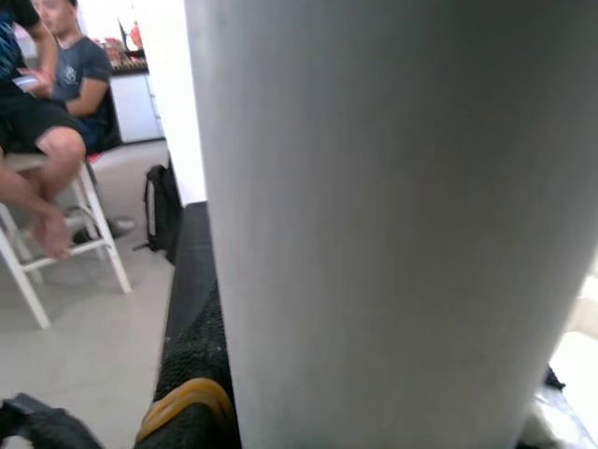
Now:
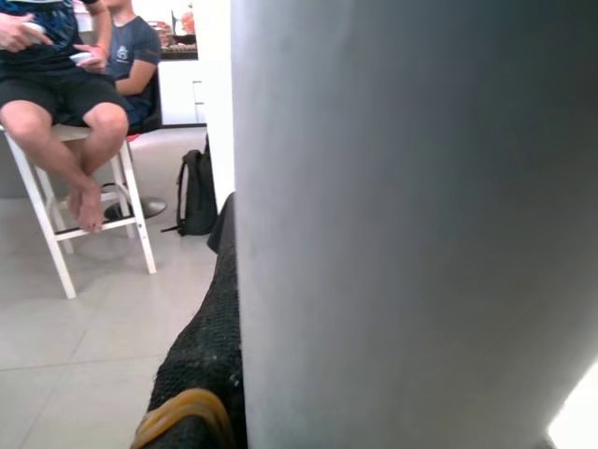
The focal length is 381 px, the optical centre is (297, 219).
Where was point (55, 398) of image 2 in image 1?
hidden
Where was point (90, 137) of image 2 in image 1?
[46, 164]
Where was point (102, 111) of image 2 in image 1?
[56, 136]
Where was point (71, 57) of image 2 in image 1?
[17, 84]
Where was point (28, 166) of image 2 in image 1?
out of view
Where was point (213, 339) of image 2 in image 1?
on the gripper
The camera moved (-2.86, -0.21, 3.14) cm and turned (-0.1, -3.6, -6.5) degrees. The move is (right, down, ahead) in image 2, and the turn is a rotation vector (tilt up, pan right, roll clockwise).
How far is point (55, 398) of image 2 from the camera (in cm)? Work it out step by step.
In image 1: hidden, so can't triangulate
Depth by eye ~ 94.3 cm
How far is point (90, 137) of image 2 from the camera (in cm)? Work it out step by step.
In image 1: (46, 164)
Lens distortion: small
With the camera's turn undone = (46, 164) rotated by (0.1, 3.6, 6.5) degrees = (86, 140)
Shift in x = 86 - 90 = -4 px, too small to triangulate
Depth by eye ~ 114.4 cm
